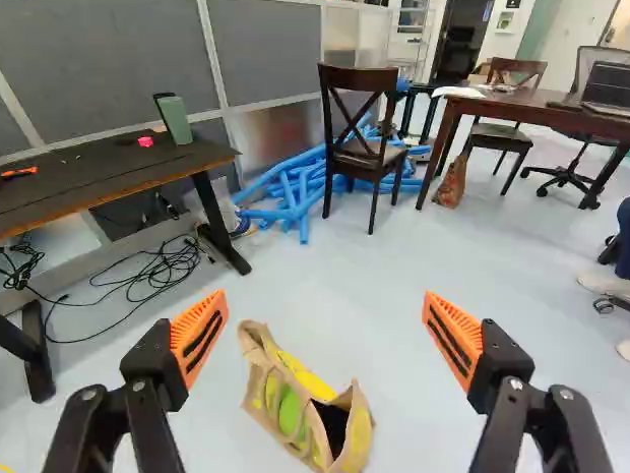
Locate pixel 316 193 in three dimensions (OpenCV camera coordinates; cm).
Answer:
(1.3, -29.7, 171.7)

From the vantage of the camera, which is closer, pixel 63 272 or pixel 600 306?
pixel 600 306

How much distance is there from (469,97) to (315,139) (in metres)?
1.216

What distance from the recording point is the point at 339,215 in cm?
179.4

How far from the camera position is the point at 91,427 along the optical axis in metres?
0.090

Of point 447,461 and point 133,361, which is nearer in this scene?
point 133,361

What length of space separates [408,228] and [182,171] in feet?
4.468

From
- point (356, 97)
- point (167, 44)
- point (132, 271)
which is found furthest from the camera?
point (356, 97)

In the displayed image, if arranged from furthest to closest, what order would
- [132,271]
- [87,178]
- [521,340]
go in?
[132,271]
[521,340]
[87,178]

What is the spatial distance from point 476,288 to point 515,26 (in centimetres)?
662.6

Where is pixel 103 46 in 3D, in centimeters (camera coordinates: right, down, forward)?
(-90.7, -81.4, 107.8)

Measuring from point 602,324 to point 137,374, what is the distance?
175.7cm

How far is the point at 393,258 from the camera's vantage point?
142.6cm

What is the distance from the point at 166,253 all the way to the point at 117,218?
11.86 inches

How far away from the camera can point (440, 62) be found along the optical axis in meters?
6.001

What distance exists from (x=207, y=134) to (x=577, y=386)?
2136mm

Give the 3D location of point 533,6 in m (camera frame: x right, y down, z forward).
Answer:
(4.222, -4.444, 4.460)

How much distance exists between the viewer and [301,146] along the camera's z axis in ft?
6.748

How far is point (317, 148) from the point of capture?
2.131 meters

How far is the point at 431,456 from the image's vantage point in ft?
2.360

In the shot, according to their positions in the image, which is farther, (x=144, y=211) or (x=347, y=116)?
(x=144, y=211)

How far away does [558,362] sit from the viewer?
92.3 cm

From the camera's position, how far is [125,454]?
0.754 metres
